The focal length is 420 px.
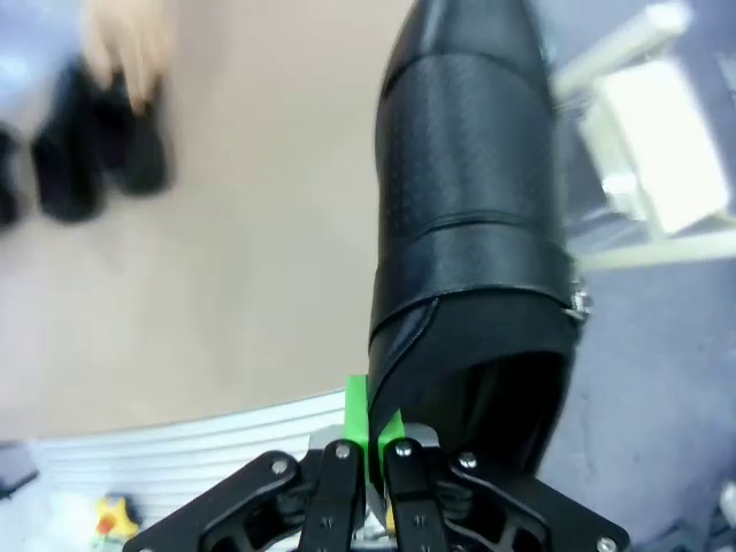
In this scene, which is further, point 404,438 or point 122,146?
point 122,146

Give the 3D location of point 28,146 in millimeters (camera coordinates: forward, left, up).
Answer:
(484, 546, 220)

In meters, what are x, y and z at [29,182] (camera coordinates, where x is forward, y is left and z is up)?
(0.491, 0.536, 0.160)

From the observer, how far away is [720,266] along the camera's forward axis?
4.016ft

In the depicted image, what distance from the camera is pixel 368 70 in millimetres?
440

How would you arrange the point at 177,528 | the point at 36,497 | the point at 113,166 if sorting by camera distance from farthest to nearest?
the point at 36,497, the point at 113,166, the point at 177,528

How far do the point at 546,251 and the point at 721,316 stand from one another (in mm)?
1783

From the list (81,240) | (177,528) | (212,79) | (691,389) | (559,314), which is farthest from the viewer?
(691,389)

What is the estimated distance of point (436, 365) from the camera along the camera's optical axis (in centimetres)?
10.8

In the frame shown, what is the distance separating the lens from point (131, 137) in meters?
0.39

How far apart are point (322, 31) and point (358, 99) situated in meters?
0.10

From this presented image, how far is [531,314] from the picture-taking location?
0.10 meters

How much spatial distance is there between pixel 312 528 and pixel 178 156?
1.634ft

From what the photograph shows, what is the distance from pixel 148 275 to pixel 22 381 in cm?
37.4

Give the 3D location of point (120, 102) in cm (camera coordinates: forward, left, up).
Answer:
(38.1, 27.9, 20.3)

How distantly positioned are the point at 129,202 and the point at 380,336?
0.49 metres

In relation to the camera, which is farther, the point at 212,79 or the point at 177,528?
the point at 212,79

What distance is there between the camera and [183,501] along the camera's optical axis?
0.69 meters

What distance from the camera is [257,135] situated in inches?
18.07

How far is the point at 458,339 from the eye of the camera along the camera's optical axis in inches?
4.19

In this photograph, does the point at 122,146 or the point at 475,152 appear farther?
the point at 122,146

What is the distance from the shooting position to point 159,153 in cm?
42.6

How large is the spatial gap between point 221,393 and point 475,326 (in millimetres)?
471
